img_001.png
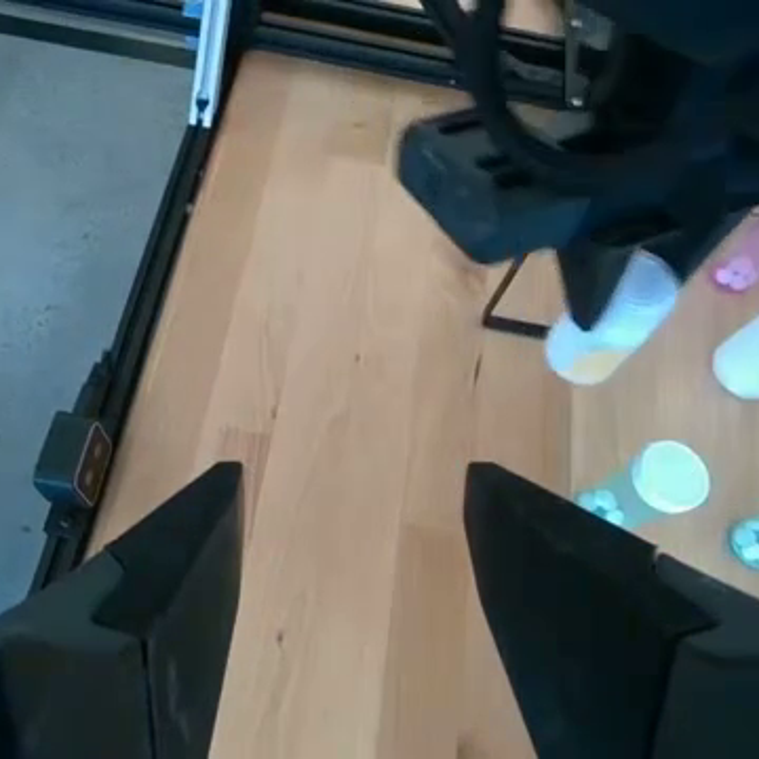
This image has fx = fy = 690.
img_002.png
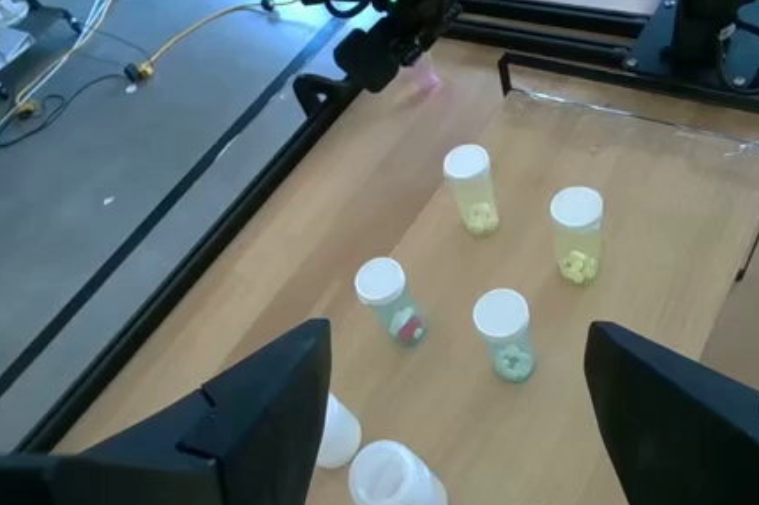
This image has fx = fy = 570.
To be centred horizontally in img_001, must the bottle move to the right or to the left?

left

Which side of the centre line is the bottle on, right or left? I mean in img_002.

right

